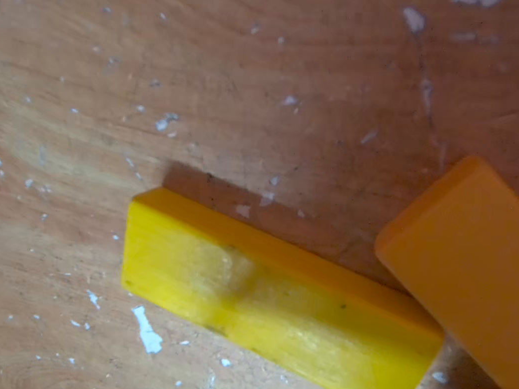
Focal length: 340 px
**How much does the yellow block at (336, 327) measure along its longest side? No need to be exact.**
0.09 m

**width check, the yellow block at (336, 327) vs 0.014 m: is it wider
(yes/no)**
yes

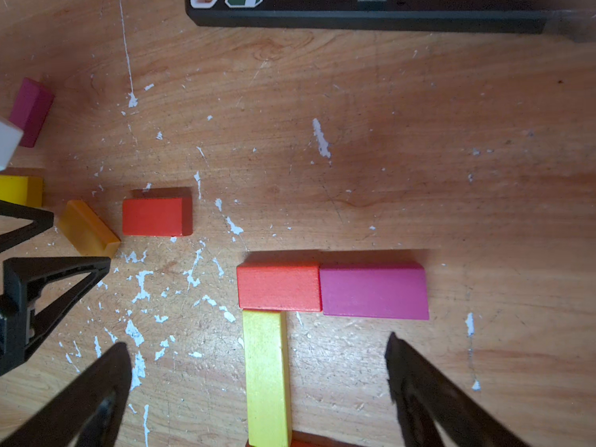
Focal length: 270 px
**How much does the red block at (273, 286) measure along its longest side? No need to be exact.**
0.06 m

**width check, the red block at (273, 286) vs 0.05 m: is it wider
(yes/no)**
no

